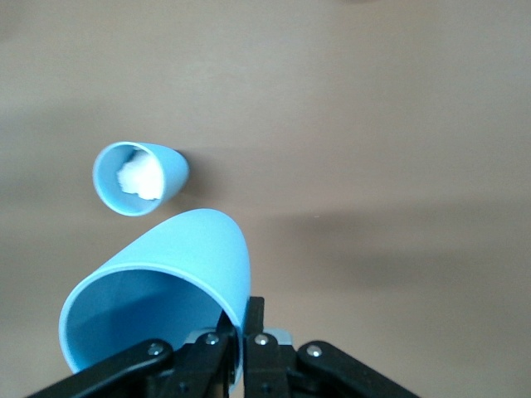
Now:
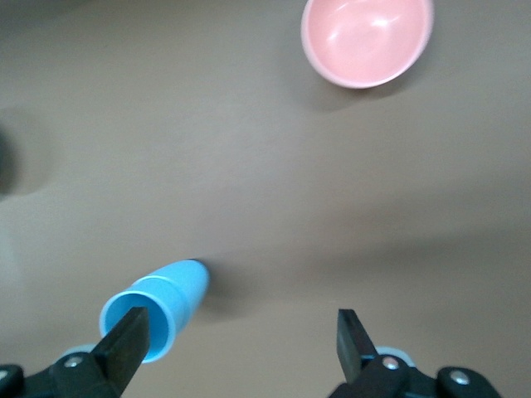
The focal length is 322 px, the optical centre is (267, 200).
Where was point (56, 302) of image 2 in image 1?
[14, 178]
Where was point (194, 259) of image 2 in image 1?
[176, 150]
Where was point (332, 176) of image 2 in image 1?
[342, 78]
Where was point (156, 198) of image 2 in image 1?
[143, 74]
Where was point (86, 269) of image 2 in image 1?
[53, 146]
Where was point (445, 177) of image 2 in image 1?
[462, 98]
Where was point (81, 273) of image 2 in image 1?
[46, 149]
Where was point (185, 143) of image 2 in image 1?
[185, 13]
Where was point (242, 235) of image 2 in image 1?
[233, 131]
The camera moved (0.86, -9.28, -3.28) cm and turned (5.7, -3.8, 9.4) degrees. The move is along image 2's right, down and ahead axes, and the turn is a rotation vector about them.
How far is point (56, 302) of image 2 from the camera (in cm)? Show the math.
In image 1: (14, 178)
Lens distortion: small
Without the rotation = (14, 178) rotated by (-5.7, 3.8, -9.4) degrees = (48, 248)
Parallax in y = 248 − 302 = -54 px
Pixels from centre = 248 − 200 = 48 px
Depth = (focal length × move down − pixels from centre × move ahead) ÷ parallax = (322 × (-9.28) − 48 × (-3.28)) ÷ (-54) = (-2988.16 − (-157.44)) ÷ (-54) = -2830.72 ÷ (-54) = 52.4 cm
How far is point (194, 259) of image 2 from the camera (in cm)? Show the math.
In image 1: (176, 150)
Lens distortion: small
Without the rotation = (176, 150) rotated by (-5.7, 3.8, -9.4) degrees = (195, 196)
Parallax in y = 196 − 259 = -63 px
Pixels from centre = 196 − 200 = -4 px
Depth = (focal length × move down − pixels from centre × move ahead) ÷ parallax = (322 × (-9.28) − (-4) × (-3.28)) ÷ (-63) = (-2988.16 − 13.12) ÷ (-63) = -3001.28 ÷ (-63) = 47.6 cm
